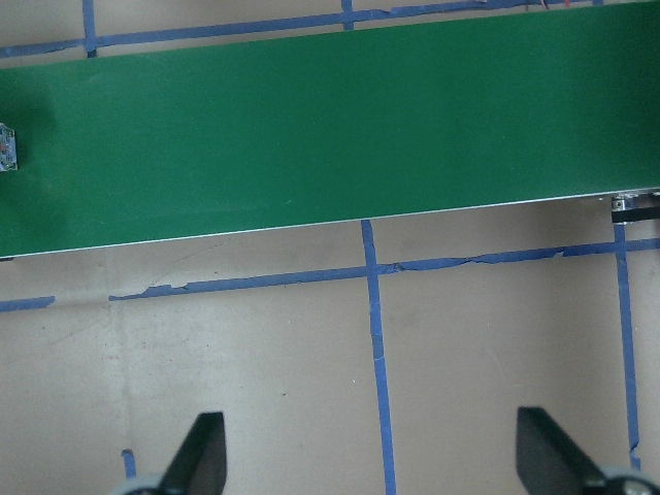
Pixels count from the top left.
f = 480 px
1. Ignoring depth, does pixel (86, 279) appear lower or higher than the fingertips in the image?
higher
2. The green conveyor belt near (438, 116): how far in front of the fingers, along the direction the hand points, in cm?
23.8 centimetres
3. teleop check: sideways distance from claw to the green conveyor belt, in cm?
right by 7.2 centimetres
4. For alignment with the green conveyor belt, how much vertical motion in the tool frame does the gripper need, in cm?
up by 13.7 centimetres
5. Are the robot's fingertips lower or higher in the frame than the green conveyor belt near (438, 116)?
lower
